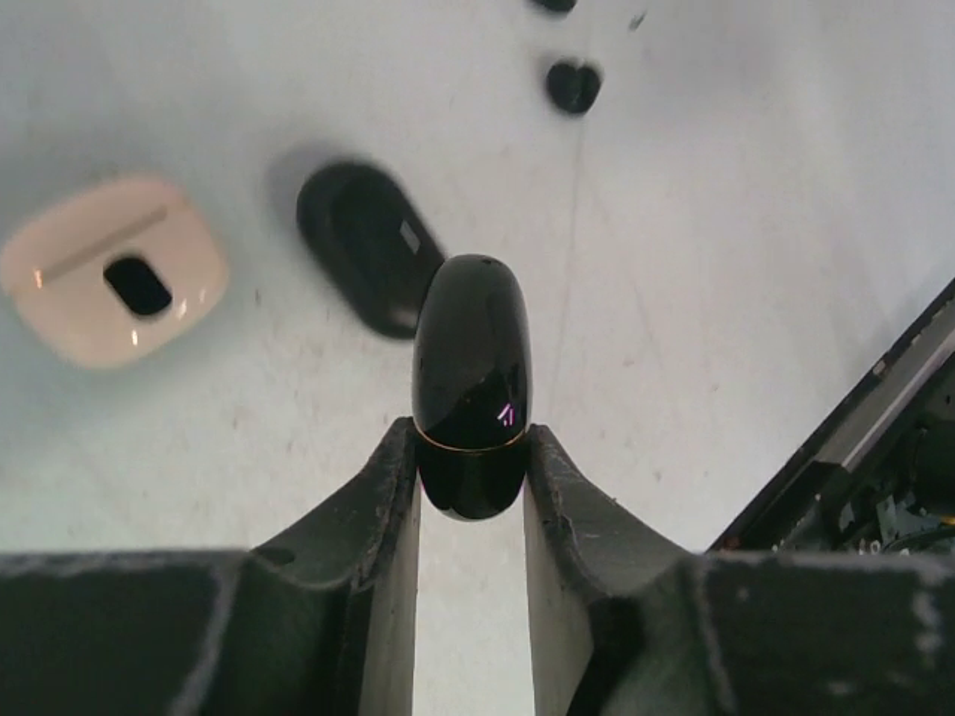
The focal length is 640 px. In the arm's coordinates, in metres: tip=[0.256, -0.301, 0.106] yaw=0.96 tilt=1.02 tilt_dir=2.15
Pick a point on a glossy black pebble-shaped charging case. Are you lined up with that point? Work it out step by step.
Glossy black pebble-shaped charging case: at (472, 372)
Spot straight below the gripper: (345, 415)
Error right in the image ≈ -0.018 m (as if seen from straight overhead; perspective puts the point's pixel right of the landing spot)
Error up in the image ≈ 0.015 m
Image right, in the arm's axes = (cos(yaw), sin(yaw)) = (cos(0.96), sin(0.96)) = (0.574, 0.819)
Image up, in the arm's axes = (-sin(yaw), cos(yaw)) = (-0.819, 0.574)
Move = error right × image right + error up × image up = -0.018 × (0.574, 0.819) + 0.015 × (-0.819, 0.574) = (-0.023, -0.006) m
New position = tip + move = (0.256, -0.301) + (-0.023, -0.006) = (0.233, -0.307) m
Distance to move = √((-0.023)² + (-0.006)²) = 0.024 m
Lined up (within 0.02 m)? 0.024 ≥ 0.02, so no
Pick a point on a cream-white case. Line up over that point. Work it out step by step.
Cream-white case: at (112, 269)
Spot straight below the gripper: (345, 415)
Error right in the image ≈ -0.074 m
Error up in the image ≈ 0.042 m
Image right, in the arm's axes = (cos(yaw), sin(yaw)) = (cos(0.96), sin(0.96)) = (0.574, 0.819)
Image up, in the arm's axes = (-sin(yaw), cos(yaw)) = (-0.819, 0.574)
Move = error right × image right + error up × image up = -0.074 × (0.574, 0.819) + 0.042 × (-0.819, 0.574) = (-0.077, -0.036) m
New position = tip + move = (0.256, -0.301) + (-0.077, -0.036) = (0.179, -0.337) m
Distance to move = √((-0.077)² + (-0.036)²) = 0.085 m
Lined up before the move (within 0.02 m)? 0.085 ≥ 0.02, so no
